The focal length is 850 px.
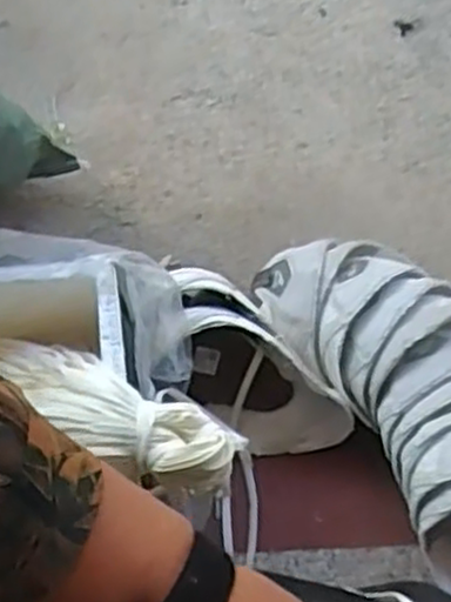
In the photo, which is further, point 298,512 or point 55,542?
point 298,512

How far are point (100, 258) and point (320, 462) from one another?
309 mm

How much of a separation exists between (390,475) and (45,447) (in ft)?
1.942

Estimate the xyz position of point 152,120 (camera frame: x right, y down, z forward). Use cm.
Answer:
(-10.4, -24.6, 118.7)

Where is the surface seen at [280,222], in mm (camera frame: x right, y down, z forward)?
(66, -96, 1095)

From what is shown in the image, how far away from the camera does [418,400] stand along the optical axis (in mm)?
811

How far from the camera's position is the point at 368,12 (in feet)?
4.496

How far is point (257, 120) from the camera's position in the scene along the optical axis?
3.926 ft

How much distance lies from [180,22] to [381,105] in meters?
0.329

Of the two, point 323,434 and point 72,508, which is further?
point 323,434

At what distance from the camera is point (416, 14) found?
4.481ft

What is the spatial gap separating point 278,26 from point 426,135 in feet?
1.003

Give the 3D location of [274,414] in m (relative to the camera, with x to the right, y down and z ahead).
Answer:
(0.049, 0.119, 0.883)

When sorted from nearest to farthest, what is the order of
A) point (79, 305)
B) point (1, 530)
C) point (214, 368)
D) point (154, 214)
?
point (1, 530) < point (79, 305) < point (214, 368) < point (154, 214)

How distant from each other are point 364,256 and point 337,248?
0.097ft

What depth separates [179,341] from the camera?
32.04 inches

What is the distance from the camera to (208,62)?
1.245 metres

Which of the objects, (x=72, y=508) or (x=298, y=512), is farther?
(x=298, y=512)

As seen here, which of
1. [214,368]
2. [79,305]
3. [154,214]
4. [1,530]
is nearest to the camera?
[1,530]

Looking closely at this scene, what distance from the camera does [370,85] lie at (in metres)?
1.266

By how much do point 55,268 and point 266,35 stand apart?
2.250 feet

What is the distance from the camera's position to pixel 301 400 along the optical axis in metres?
0.876

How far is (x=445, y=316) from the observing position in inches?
33.44
